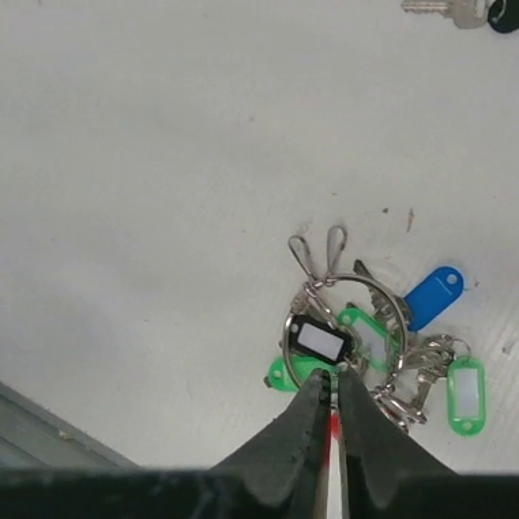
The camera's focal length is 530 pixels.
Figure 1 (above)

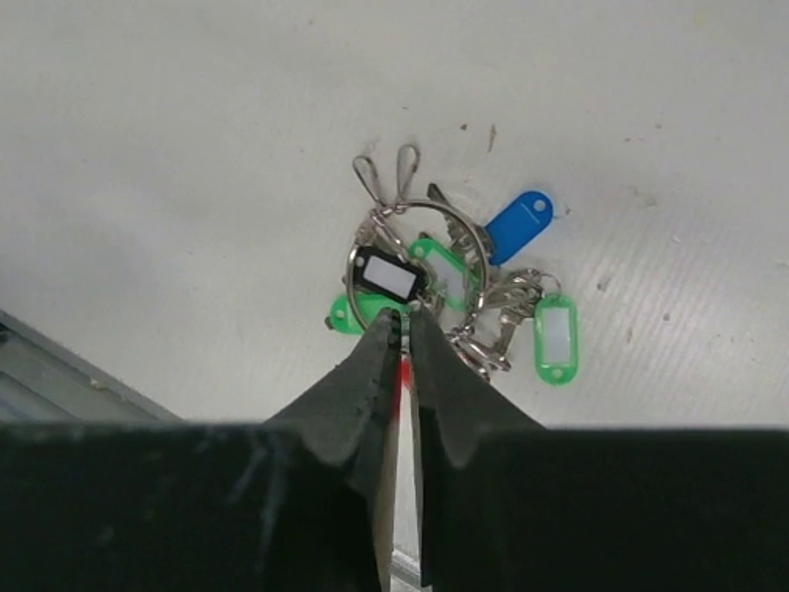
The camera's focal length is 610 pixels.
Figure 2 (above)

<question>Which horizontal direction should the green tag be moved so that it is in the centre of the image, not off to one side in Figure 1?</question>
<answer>Left.</answer>
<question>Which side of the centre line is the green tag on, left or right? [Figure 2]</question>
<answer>Right.</answer>
